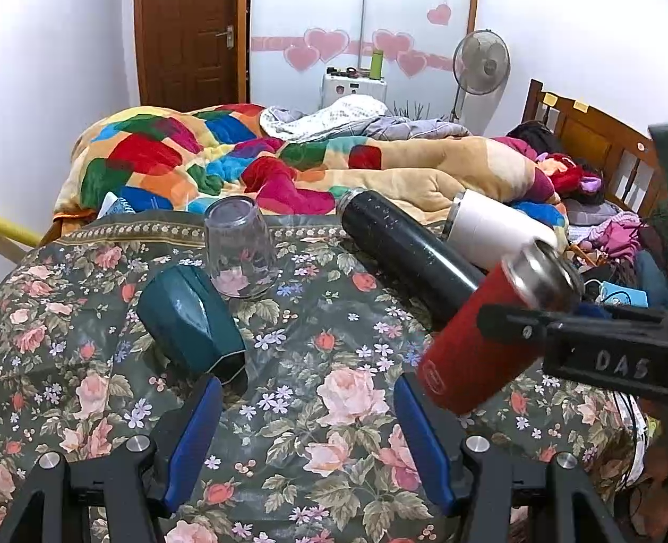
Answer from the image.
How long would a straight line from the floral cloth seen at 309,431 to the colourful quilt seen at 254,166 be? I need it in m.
Close to 0.610 metres.
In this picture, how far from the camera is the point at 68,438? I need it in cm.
Looks like 21.4 centimetres.
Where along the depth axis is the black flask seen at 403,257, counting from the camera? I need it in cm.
It's roughly 31.5 centimetres from the lens.
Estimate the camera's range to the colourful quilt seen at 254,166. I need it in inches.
27.2 inches from the camera.
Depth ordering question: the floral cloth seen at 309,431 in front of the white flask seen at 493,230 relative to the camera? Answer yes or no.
yes
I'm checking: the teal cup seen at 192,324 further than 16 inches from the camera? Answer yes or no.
no
